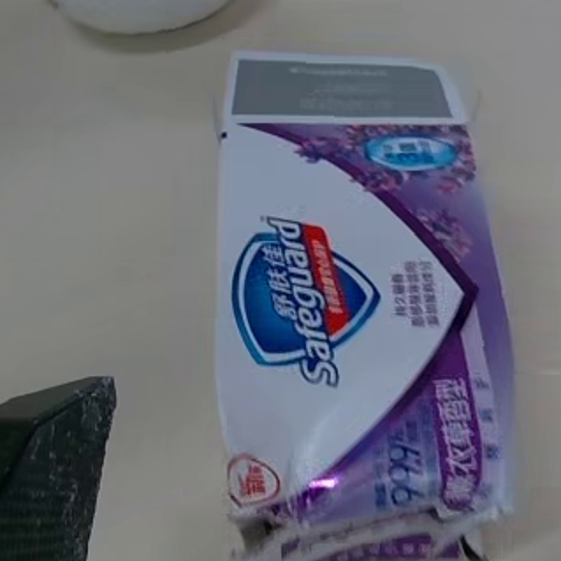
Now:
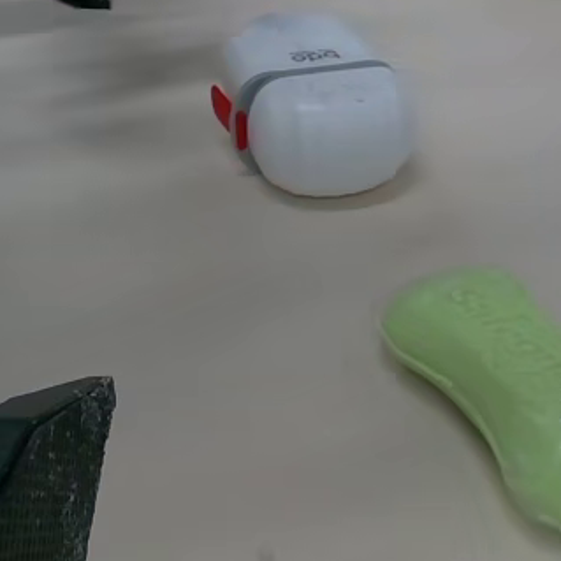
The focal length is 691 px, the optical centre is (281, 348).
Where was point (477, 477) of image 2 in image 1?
hidden
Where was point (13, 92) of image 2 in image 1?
out of view
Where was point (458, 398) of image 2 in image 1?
hidden
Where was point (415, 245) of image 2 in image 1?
hidden
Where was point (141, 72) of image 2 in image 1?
out of view
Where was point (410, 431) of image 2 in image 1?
hidden
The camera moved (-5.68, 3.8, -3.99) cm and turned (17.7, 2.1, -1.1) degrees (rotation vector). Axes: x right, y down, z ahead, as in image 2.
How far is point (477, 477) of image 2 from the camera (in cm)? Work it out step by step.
Match in image 1: hidden, so can't triangulate
Depth ~ 18.1 cm
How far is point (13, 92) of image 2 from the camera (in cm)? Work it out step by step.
Match in image 1: out of view, so can't triangulate
Depth ~ 32.0 cm
